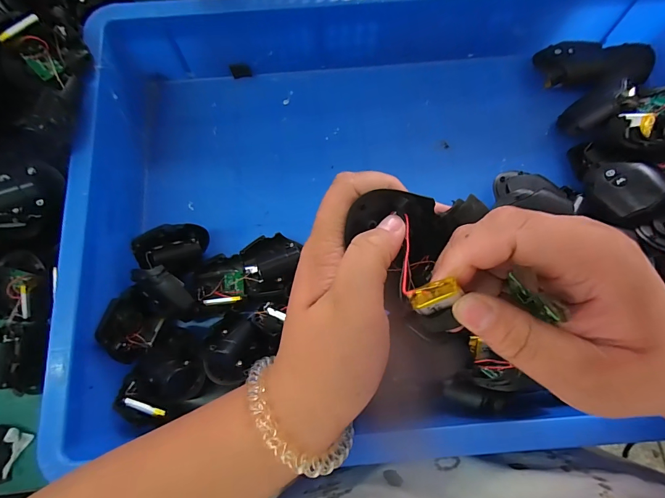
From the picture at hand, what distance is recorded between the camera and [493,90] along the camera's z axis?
372mm

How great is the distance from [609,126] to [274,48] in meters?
0.318

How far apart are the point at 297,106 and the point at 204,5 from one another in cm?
11.7

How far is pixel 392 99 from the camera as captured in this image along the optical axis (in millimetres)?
372

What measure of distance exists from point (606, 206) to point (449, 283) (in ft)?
0.841

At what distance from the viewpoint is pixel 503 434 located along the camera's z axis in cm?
24.4

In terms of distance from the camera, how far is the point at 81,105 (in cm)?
27.9

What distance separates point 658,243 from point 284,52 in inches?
14.47

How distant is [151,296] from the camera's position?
0.294 meters

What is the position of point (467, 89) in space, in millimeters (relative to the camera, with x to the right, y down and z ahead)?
(141, -166, 372)

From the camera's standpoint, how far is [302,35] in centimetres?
34.5

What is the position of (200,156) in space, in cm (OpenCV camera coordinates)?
(-13.3, -9.4, 36.2)

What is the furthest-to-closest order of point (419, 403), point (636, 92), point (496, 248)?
point (636, 92), point (419, 403), point (496, 248)

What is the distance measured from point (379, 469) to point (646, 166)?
1.043 feet

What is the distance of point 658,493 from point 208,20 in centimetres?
47.1

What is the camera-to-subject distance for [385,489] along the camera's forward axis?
0.221 meters

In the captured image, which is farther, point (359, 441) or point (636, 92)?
point (636, 92)

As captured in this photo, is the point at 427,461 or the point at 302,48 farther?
the point at 302,48

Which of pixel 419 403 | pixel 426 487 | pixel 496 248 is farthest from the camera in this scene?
pixel 419 403

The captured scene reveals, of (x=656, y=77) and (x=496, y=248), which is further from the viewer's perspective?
(x=656, y=77)

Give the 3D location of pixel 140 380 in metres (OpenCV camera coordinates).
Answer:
(-0.151, 0.103, 0.281)

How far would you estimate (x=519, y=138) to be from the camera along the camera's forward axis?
14.17 inches

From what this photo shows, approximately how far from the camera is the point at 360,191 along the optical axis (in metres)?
0.169
